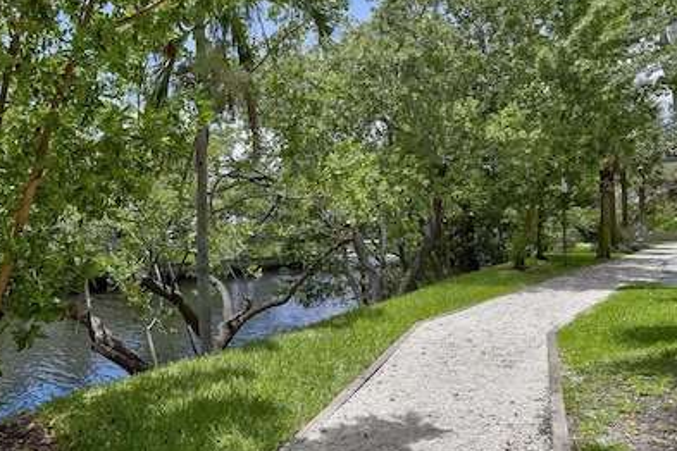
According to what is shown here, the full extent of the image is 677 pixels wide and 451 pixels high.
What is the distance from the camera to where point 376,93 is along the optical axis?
46.6 ft

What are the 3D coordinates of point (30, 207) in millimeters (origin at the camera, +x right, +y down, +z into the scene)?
(-2105, -125, 3688)

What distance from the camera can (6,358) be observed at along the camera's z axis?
13447 millimetres

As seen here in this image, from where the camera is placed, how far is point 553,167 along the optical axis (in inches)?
626

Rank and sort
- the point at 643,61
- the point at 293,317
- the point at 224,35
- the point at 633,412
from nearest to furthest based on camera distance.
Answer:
the point at 633,412 < the point at 224,35 < the point at 643,61 < the point at 293,317

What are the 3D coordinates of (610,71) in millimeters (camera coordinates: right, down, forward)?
(6629, -3789, 14102)

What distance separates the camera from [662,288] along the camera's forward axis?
12.1 metres

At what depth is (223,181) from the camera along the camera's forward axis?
40.2ft

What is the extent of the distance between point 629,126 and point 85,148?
51.2 ft

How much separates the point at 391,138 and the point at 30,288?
40.1 feet

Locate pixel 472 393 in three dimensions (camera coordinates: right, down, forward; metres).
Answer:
(1.31, 1.65, 5.63)

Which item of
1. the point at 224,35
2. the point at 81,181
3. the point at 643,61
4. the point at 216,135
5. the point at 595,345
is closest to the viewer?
the point at 81,181

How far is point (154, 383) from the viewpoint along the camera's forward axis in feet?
19.4

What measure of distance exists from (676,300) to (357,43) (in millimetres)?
9237

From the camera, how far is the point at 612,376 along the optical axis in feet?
18.9

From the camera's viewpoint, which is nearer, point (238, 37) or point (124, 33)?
point (124, 33)

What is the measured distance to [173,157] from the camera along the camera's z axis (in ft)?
13.1

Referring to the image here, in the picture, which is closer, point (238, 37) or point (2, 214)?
point (2, 214)

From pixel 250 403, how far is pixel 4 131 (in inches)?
121

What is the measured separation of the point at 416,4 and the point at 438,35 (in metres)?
2.54

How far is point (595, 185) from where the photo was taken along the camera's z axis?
73.0 ft

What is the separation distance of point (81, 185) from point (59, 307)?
0.87 metres

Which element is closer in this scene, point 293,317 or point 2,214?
point 2,214
